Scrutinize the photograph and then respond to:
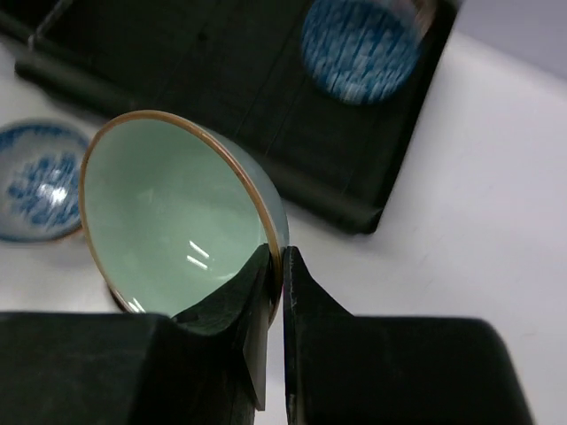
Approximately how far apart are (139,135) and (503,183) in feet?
1.481

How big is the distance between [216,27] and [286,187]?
9.08 inches

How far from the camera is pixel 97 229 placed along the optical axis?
0.182m

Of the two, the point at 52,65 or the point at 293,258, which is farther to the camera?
the point at 52,65

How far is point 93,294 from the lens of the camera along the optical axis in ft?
1.181

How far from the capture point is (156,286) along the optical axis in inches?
7.61

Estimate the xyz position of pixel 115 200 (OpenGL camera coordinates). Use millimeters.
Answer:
(-92, 5, -182)

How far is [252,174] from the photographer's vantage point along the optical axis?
14.1 centimetres

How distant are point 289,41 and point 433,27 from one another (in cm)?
16.7

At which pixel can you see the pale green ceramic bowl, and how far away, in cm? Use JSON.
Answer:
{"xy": [169, 213], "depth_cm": 19.3}

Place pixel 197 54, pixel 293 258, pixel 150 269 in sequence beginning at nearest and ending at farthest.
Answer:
1. pixel 293 258
2. pixel 150 269
3. pixel 197 54

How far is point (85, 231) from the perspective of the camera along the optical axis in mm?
179

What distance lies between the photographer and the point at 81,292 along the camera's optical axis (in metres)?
0.359

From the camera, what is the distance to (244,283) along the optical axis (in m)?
0.099

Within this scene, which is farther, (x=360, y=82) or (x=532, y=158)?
(x=532, y=158)

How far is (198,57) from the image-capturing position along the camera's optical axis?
41.1 cm

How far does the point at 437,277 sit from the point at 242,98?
12.20 inches

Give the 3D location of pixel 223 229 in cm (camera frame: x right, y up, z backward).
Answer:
(-3.7, -1.0, -19.1)
